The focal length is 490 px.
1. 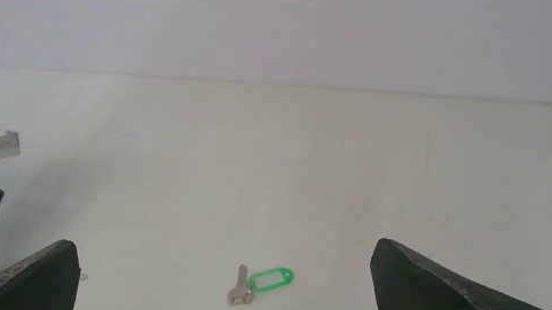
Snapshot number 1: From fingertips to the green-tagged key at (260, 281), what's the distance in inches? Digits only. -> 14.3
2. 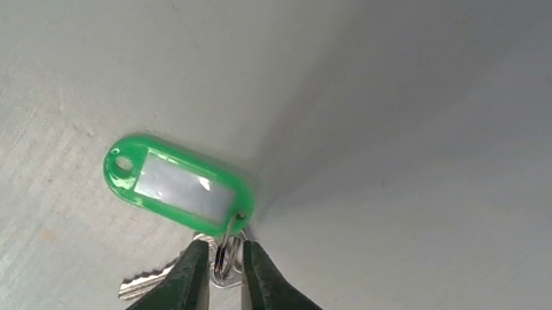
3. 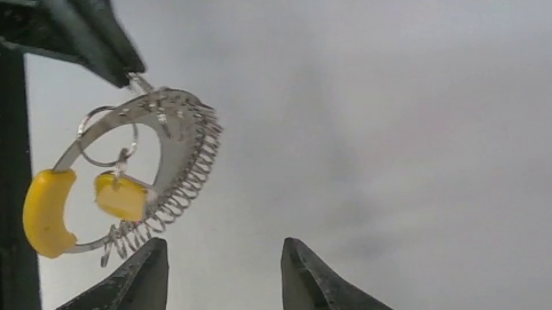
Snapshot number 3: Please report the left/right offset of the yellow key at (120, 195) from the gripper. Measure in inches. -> left by 1.7
